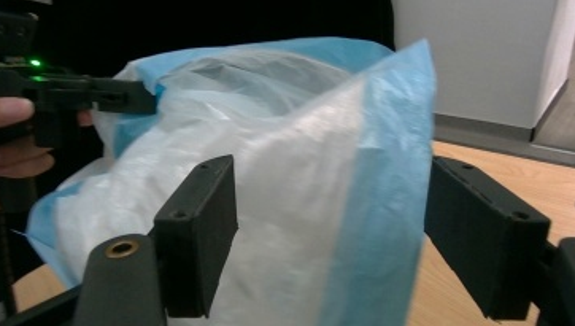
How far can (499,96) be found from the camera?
167.6cm

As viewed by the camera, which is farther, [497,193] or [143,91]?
[143,91]

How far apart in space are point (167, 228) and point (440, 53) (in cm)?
197.7

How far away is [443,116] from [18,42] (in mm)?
1989

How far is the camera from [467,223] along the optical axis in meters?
0.09

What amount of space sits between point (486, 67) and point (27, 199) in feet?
6.21

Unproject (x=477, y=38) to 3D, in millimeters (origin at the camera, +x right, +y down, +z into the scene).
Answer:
(922, -603, 1627)

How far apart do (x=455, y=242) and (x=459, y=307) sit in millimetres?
280

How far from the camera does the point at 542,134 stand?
1.68m

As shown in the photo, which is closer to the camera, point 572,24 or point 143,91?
point 143,91

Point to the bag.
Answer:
(283,129)

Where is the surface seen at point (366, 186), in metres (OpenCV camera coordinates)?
(0.034, 0.010, 0.148)

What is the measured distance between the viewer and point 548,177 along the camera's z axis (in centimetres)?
45.7

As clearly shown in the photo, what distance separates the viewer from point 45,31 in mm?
1049

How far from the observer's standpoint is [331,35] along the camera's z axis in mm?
1634

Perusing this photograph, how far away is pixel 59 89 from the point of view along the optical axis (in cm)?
23.6

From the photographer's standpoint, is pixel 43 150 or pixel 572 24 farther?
pixel 572 24

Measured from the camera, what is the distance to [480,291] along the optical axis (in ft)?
0.27
